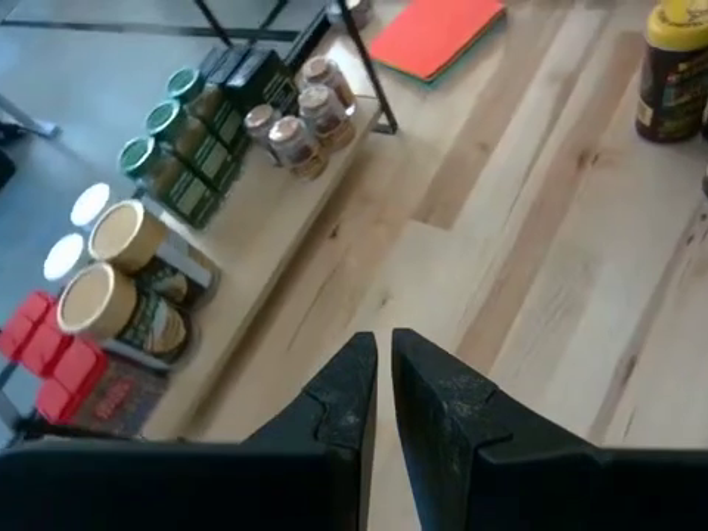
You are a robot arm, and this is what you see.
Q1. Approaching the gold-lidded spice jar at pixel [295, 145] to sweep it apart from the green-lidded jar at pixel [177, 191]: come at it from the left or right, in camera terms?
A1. Left

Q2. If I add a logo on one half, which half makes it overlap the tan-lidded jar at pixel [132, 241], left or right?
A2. Left

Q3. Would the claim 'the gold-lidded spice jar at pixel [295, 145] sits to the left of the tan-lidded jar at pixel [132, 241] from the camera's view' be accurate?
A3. No

